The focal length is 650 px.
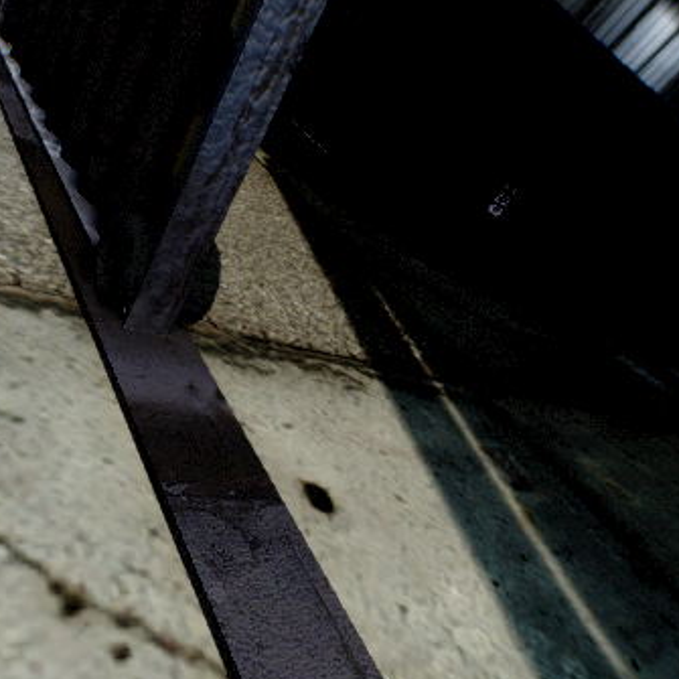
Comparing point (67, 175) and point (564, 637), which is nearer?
point (564, 637)

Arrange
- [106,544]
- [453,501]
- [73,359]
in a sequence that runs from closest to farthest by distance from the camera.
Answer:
[106,544] < [73,359] < [453,501]

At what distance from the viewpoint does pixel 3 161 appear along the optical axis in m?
3.66

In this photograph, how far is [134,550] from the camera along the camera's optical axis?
70.7 inches

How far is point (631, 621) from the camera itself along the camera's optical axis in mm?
3043

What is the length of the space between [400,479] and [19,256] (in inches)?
79.3

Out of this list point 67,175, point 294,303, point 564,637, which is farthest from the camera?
point 294,303

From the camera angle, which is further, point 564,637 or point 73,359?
point 564,637

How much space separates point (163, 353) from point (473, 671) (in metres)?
1.72

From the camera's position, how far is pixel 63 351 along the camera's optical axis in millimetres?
2436

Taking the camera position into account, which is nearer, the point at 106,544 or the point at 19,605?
the point at 19,605

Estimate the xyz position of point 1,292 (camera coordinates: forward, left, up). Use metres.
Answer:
(2.54, 1.37, 0.18)

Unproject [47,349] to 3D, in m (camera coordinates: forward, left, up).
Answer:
(2.39, 1.12, -0.04)

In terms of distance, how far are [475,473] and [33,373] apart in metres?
2.30

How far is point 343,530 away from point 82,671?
1.20 m

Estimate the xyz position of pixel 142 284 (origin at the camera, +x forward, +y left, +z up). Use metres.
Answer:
(2.64, 0.81, 0.21)

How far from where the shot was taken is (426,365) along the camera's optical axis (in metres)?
4.55

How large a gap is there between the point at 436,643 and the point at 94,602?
120cm

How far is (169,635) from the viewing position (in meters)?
1.61

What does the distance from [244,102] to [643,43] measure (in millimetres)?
18568

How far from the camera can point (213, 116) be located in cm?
240

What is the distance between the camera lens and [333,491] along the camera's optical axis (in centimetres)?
262

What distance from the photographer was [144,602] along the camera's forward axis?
65.3 inches
